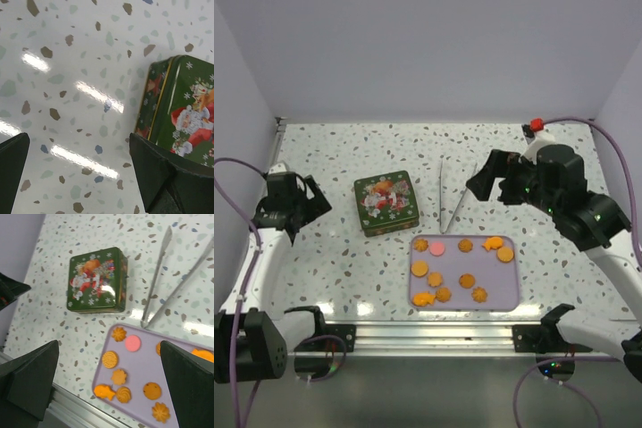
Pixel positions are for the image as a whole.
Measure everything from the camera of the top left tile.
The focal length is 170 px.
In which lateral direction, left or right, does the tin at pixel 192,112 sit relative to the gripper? For the tin at pixel 192,112, it's right.
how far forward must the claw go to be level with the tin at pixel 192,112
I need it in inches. Approx. 2.9 inches.
